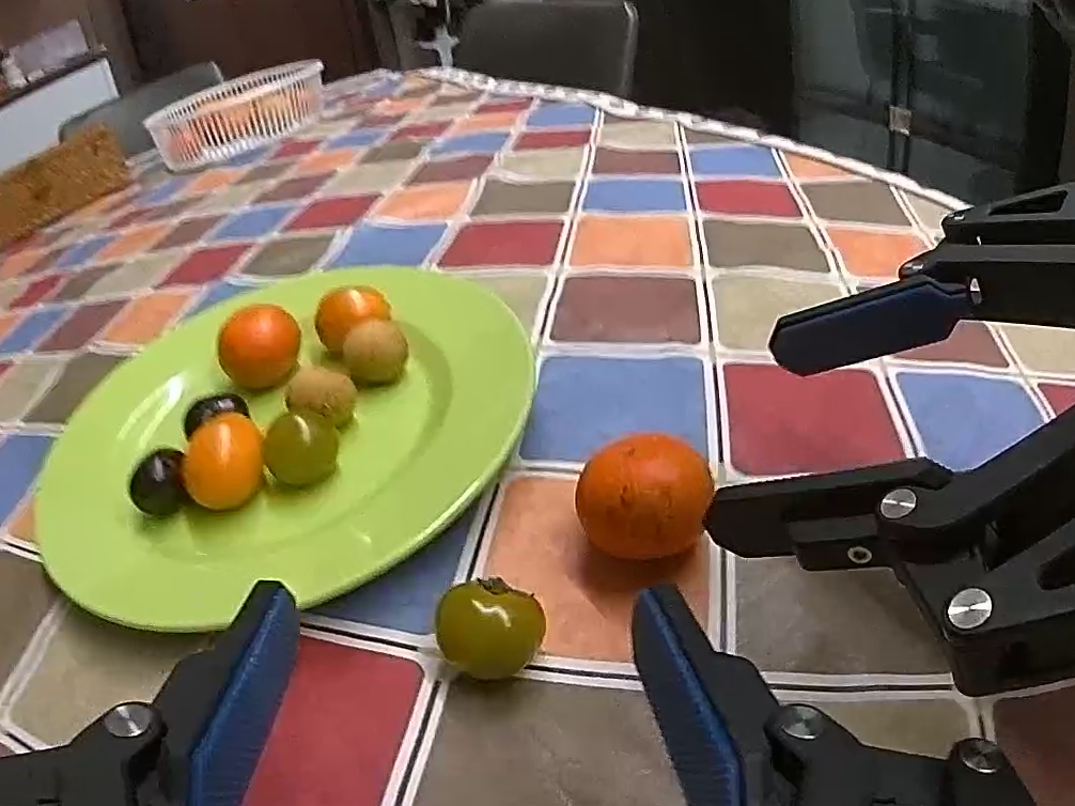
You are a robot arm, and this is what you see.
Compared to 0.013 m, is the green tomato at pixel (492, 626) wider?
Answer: yes
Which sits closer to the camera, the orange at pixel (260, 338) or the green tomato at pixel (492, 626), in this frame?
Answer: green tomato
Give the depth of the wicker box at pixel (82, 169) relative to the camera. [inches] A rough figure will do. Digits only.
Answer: 30
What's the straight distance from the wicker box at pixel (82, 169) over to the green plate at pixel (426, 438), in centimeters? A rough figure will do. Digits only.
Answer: 81
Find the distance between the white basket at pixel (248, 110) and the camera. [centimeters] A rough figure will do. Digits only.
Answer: 75
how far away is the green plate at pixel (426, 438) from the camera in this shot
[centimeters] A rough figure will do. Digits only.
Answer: 24
